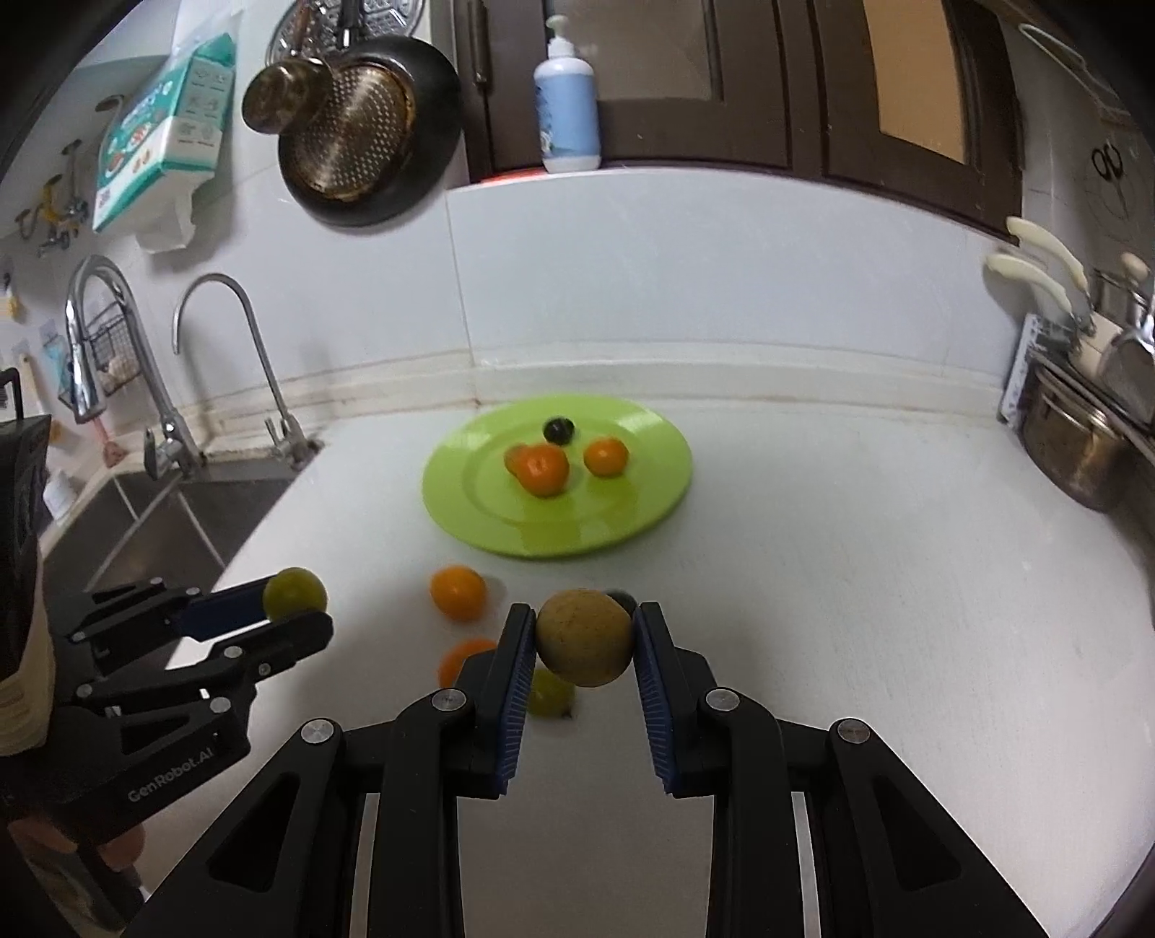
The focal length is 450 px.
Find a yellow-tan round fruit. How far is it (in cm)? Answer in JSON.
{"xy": [583, 630], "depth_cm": 10.4}
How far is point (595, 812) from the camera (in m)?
0.166
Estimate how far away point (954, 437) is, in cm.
38.2
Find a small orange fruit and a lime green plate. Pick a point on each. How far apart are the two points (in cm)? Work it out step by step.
Small orange fruit: at (607, 457), depth ≈ 34.0 cm
Lime green plate: at (475, 499), depth ≈ 34.2 cm
Difference across the image ≈ 10.8 cm
Depth difference = 34.2 - 34.0 = 0.2 cm
Total distance = √(difference across the image² + depth difference²) = √(10.8² + 0.2²) = 10.8 cm
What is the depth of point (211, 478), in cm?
47.0
